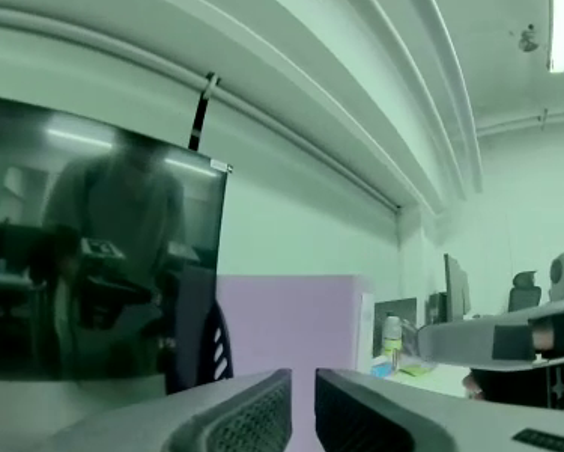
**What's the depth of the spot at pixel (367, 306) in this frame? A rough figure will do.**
15 cm

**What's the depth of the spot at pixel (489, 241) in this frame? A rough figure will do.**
190 cm

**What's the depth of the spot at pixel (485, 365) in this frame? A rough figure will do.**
8 cm

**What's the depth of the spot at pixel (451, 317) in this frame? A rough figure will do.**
61 cm

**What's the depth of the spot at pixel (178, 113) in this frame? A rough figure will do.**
71 cm

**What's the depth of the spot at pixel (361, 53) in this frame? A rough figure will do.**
107 cm

